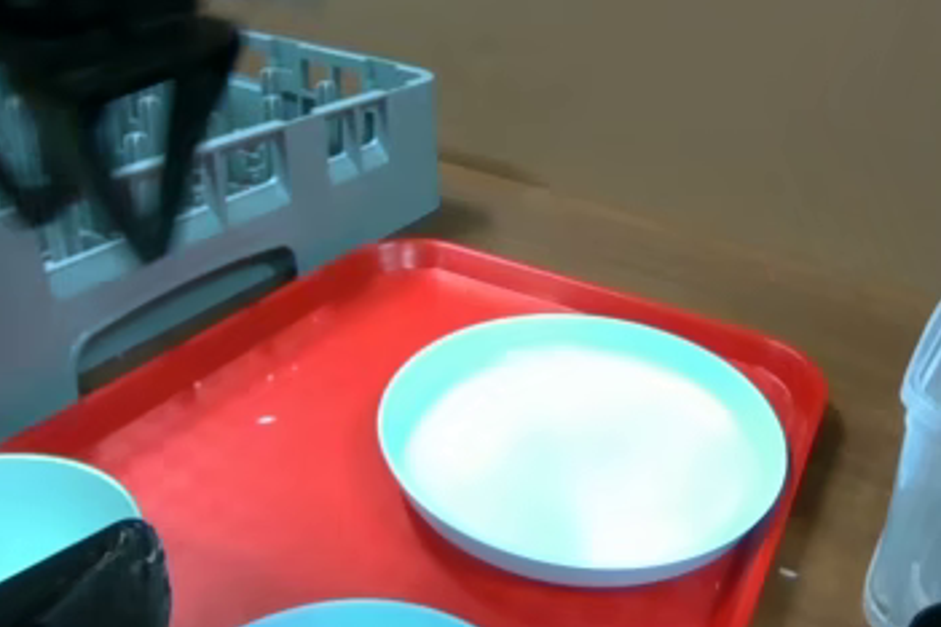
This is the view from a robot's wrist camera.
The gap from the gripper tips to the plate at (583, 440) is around 32.2 cm.
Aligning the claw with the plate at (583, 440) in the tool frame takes 0.2 cm to the left and 18.3 cm down.
